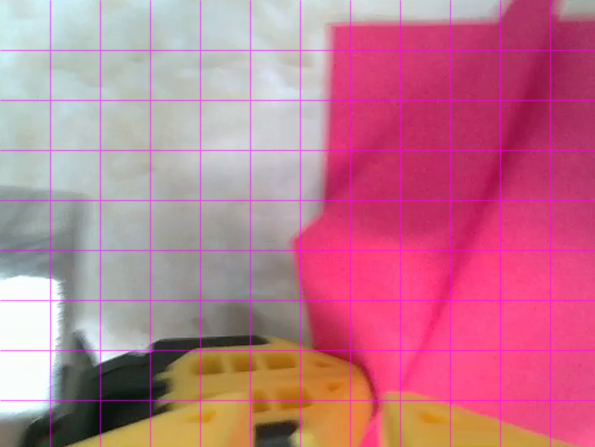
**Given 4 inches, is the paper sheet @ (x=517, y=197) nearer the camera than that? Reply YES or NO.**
NO

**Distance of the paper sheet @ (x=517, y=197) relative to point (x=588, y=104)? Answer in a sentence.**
Measured in 3D, the distance from point (x=588, y=104) to the paper sheet @ (x=517, y=197) is 1 inch.

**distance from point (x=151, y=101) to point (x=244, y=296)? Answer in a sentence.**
The Euclidean distance from point (x=151, y=101) to point (x=244, y=296) measures 3 inches.

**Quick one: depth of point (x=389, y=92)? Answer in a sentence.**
Point (x=389, y=92) lies at roughly 6 inches from the camera.

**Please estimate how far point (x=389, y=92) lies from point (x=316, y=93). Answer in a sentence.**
Taking depth into account, point (x=389, y=92) and point (x=316, y=93) are 1 inch apart.

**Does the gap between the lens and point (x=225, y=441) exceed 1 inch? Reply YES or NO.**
YES

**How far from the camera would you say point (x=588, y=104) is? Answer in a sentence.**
Point (x=588, y=104) lies at roughly 5 inches from the camera.

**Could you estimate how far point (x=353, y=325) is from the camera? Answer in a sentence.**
The image puts point (x=353, y=325) at a depth of 6 inches.

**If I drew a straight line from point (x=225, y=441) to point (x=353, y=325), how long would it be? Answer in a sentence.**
The distance of point (x=225, y=441) from point (x=353, y=325) is about 4 inches.

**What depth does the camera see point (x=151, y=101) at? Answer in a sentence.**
The distance between the lens and point (x=151, y=101) is 8 inches.

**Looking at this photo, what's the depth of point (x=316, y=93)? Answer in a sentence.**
The estimated depth of point (x=316, y=93) from the camera is 6 inches.

